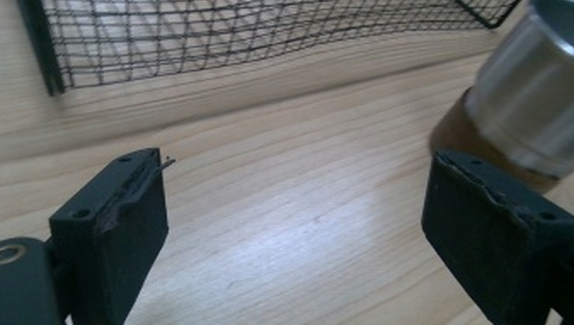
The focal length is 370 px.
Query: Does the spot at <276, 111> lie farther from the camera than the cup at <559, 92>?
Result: Yes.
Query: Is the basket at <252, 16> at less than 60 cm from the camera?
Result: Yes.
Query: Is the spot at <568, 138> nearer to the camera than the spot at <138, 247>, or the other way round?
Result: The spot at <138, 247>.
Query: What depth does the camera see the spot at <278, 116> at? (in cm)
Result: ~20.7 cm.
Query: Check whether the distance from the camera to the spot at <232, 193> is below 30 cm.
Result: Yes.
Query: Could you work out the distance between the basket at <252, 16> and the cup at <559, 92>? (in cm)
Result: ~18.6 cm.
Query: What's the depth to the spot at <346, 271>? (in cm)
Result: ~16.0 cm.
